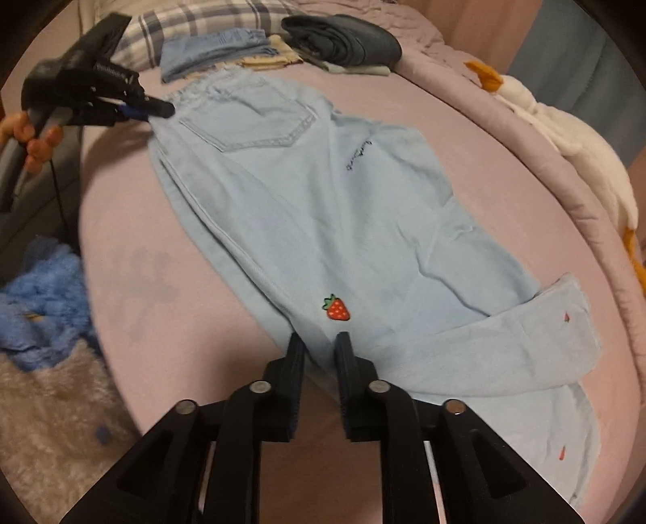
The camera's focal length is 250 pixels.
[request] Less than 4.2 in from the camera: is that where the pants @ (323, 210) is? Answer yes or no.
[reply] No.
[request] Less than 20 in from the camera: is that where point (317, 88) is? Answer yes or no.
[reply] Yes.
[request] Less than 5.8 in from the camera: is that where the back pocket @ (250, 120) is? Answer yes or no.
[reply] No.
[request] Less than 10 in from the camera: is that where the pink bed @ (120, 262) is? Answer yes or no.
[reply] Yes.
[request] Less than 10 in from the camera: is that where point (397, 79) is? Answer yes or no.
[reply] No.
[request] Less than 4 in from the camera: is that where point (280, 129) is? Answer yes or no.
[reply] No.
